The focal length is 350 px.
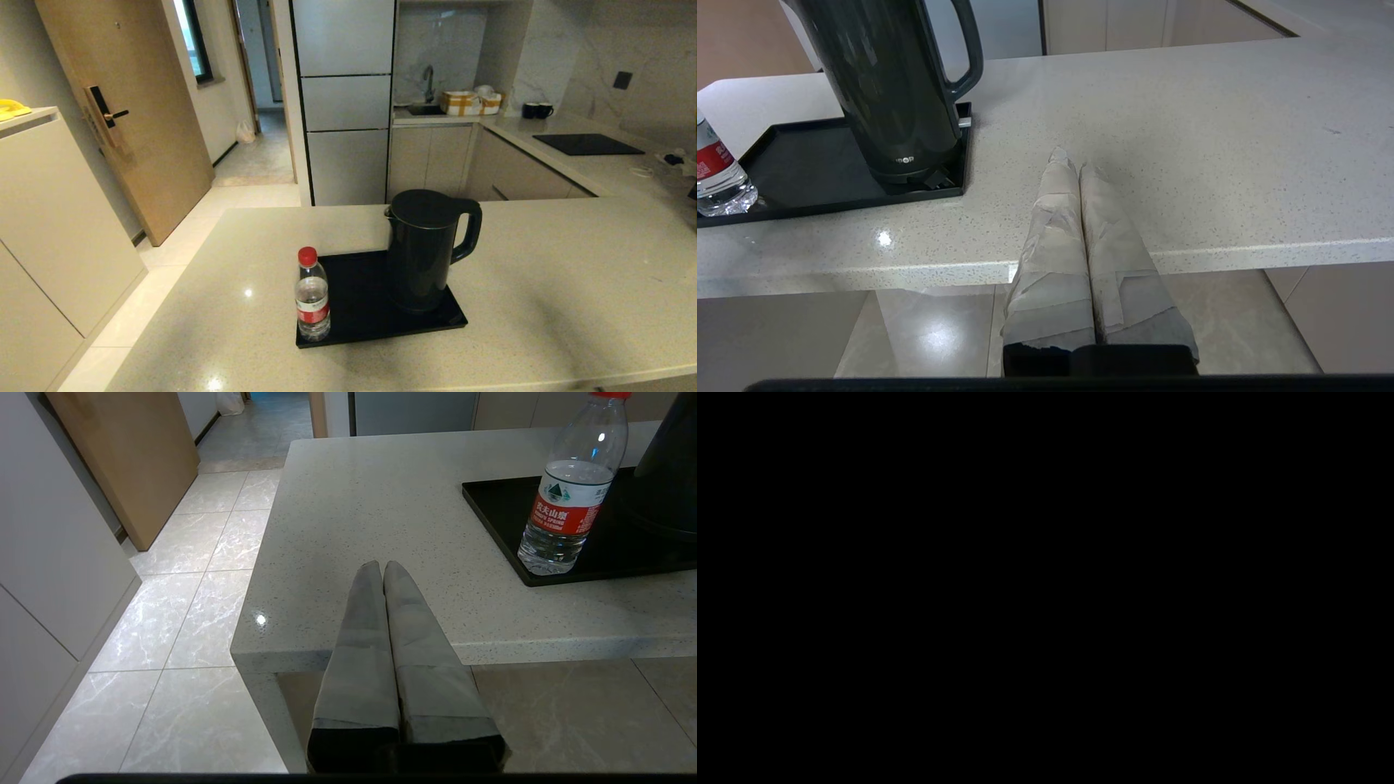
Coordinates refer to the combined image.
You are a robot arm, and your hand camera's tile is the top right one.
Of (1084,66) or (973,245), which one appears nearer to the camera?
(973,245)

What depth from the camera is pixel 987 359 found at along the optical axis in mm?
1128

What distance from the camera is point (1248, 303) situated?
120.6cm

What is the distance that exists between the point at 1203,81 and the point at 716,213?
78.3 cm

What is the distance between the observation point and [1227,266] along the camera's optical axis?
38.4cm

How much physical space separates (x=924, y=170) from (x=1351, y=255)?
1.692ft

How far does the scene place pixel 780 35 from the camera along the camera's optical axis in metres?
2.427

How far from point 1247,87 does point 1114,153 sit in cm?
31.7

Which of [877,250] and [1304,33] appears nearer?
[877,250]

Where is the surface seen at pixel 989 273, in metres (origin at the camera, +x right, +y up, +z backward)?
(-0.061, -0.080, -0.374)

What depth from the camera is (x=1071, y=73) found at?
28.32 inches

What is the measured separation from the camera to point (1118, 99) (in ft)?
2.057

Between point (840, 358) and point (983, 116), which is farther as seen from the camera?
point (840, 358)

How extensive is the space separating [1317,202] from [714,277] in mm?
684

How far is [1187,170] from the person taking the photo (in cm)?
46.9

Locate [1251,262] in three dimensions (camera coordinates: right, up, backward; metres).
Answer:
(0.225, -0.070, -0.384)

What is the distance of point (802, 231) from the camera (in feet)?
1.368

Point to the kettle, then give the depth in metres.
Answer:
(887,87), 0.397 metres
